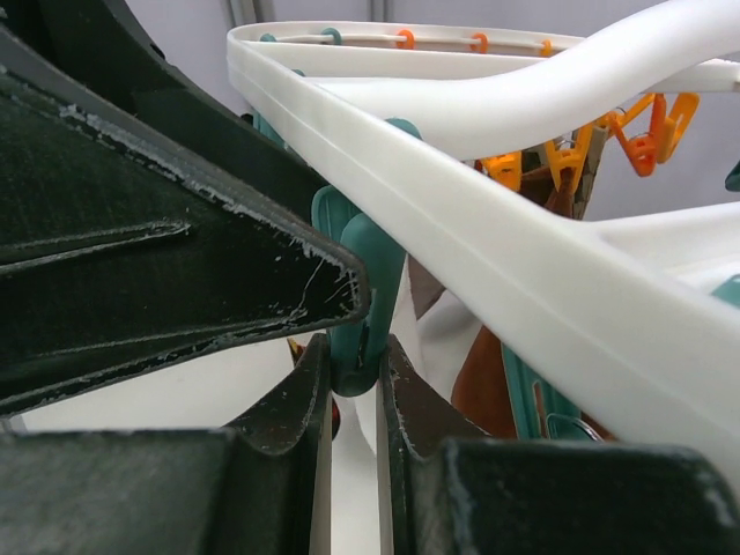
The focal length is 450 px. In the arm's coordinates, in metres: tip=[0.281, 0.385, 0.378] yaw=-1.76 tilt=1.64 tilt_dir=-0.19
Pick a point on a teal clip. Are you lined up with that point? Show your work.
Teal clip: pixel (359, 343)
Going straight down, the gripper lands at: (358, 342)
Error right in the picture ≈ 0.000 m
Error up in the picture ≈ -0.016 m
Picture right, in the arm's axes = (cos(yaw), sin(yaw)) = (cos(-1.76), sin(-1.76)) = (-0.188, -0.982)
Picture up, in the arm's axes = (-sin(yaw), cos(yaw)) = (0.982, -0.188)
Move = error right × picture right + error up × picture up = 0.000 × (-0.188, -0.982) + (-0.016) × (0.982, -0.188) = (-0.016, 0.003) m
New position = tip + move = (0.281, 0.385) + (-0.016, 0.003) = (0.265, 0.388) m
Length of the move = √((-0.016)² + 0.003²) = 0.016 m
Lined up (within 0.02 m)? 0.016 < 0.02, so yes
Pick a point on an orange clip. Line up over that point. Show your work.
Orange clip: pixel (563, 158)
Going straight down, the gripper lands at: (358, 342)
Error right in the picture ≈ 0.129 m
Error up in the picture ≈ 0.167 m
Picture right, in the arm's axes = (cos(yaw), sin(yaw)) = (cos(-1.76), sin(-1.76)) = (-0.188, -0.982)
Picture up, in the arm's axes = (-sin(yaw), cos(yaw)) = (0.982, -0.188)
Move = error right × picture right + error up × picture up = 0.129 × (-0.188, -0.982) + 0.167 × (0.982, -0.188) = (0.140, -0.158) m
New position = tip + move = (0.281, 0.385) + (0.140, -0.158) = (0.421, 0.227) m
Length of the move = √(0.140² + (-0.158)²) = 0.211 m
Lined up before moving (within 0.02 m)? 0.211 ≥ 0.02, so no
